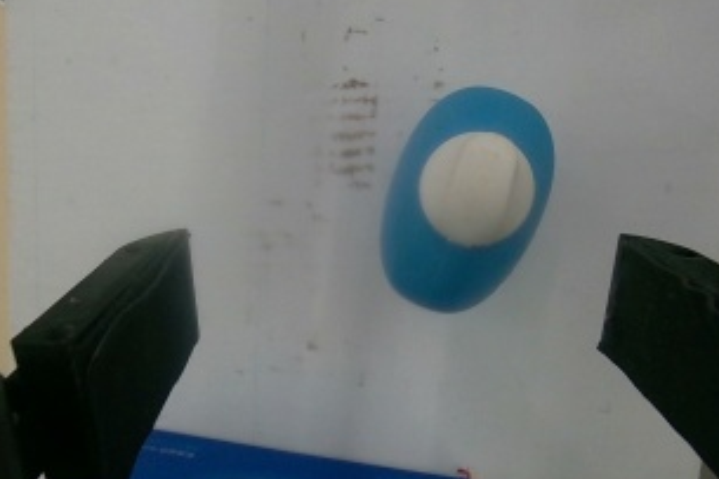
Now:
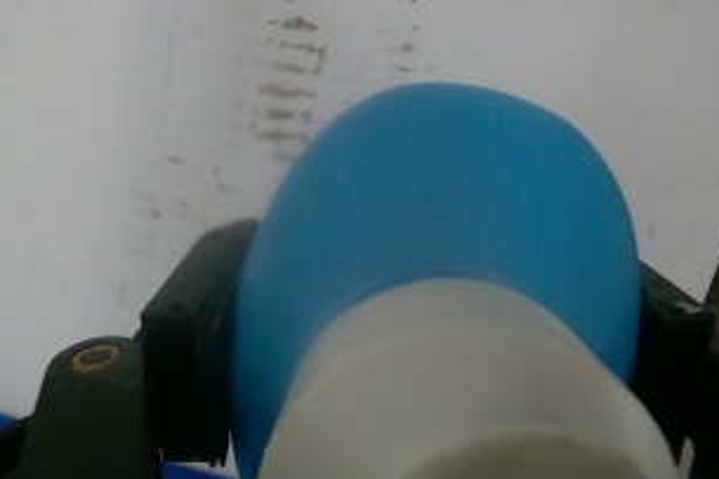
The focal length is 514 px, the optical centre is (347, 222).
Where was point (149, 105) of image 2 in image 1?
[252, 164]
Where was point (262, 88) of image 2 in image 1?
[334, 136]
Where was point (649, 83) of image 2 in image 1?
[637, 73]
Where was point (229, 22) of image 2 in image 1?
[303, 93]
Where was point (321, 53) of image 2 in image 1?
[374, 101]
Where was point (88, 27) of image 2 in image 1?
[202, 117]
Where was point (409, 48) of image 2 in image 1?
[439, 85]
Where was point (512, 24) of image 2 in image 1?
[516, 51]
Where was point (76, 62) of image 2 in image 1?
[196, 144]
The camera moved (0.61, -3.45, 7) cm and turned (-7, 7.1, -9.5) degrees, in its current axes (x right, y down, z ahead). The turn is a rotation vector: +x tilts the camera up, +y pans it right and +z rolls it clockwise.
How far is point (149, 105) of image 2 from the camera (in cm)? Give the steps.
Match in image 1: (252, 164)
Lens distortion: small
Without the rotation = (252, 164) rotated by (7, -7.1, 9.5) degrees = (198, 75)
Parallax in x = 198 - 149 = 49 px
Pixels from centre = 198 - 347 = -149 px
Depth = (focal length · move right - pixels from centre · move ahead) / parallax = (514 · 0.61 - (-149) · 7) / 49 = (313.54 - (-1043)) / 49 = 1356.54 / 49 = 27.7 cm
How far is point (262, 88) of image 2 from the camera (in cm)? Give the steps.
Match in image 1: (334, 136)
Lens distortion: small
Without the rotation = (334, 136) rotated by (7, -7.1, 9.5) degrees = (289, 62)
Parallax in x = 289 - 262 = 27 px
Pixels from centre = 289 - 347 = -58 px
Depth = (focal length · move right - pixels from centre · move ahead) / parallax = (514 · 0.61 - (-58) · 7) / 27 = (313.54 - (-406)) / 27 = 719.54 / 27 = 26.6 cm
